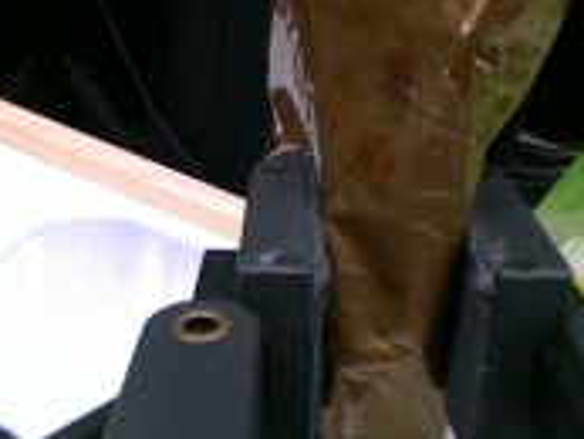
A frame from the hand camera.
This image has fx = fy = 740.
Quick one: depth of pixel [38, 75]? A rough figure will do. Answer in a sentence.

Looking through the camera, pixel [38, 75] is about 132 centimeters away.

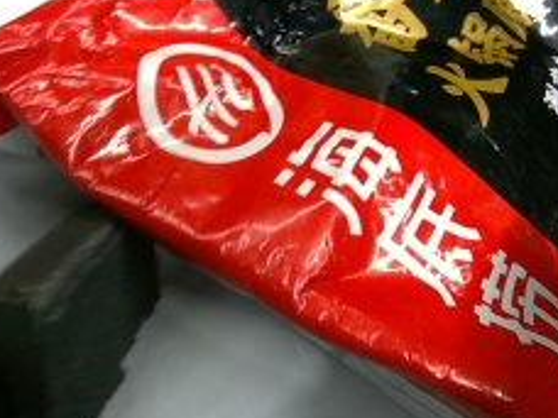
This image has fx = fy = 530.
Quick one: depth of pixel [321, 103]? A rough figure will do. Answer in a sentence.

Looking through the camera, pixel [321, 103] is about 10 centimeters away.

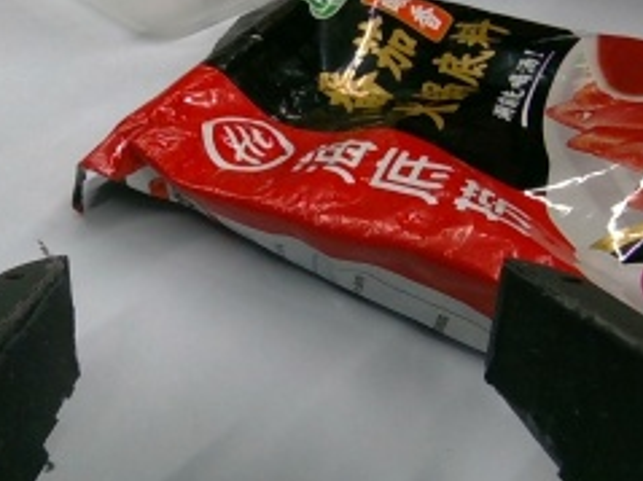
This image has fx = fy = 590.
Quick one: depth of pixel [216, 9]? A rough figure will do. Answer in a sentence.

Looking through the camera, pixel [216, 9] is about 26 centimeters away.

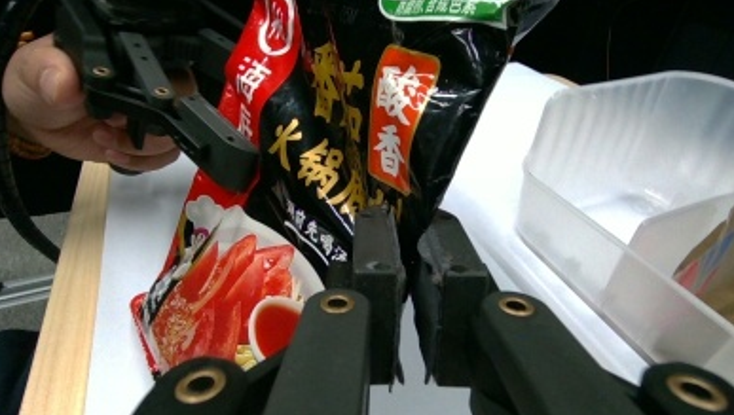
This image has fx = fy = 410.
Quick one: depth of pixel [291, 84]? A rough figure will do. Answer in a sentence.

Looking through the camera, pixel [291, 84] is about 16 centimeters away.

